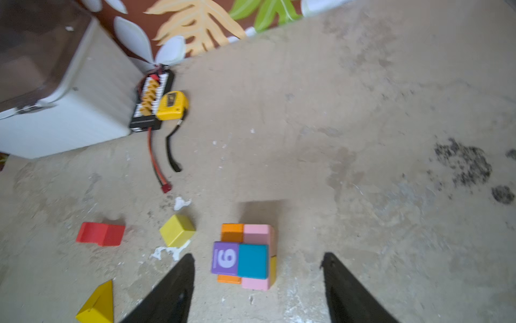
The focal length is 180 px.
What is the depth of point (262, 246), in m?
0.183
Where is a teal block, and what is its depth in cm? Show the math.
Location: (253, 261)
Edges: (238, 261), (268, 262)
Size in the image = sqrt((268 - 238)^2 + (262 - 261)^2) = 30 px
Physical size: about 3.1 cm
Distance = focal length * physical size / size in the image = 180 * 3.1 / 30 = 18.6 cm
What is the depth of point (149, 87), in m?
0.396
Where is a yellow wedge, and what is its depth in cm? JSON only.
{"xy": [97, 306], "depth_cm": 25.1}
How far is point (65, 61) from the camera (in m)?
0.280
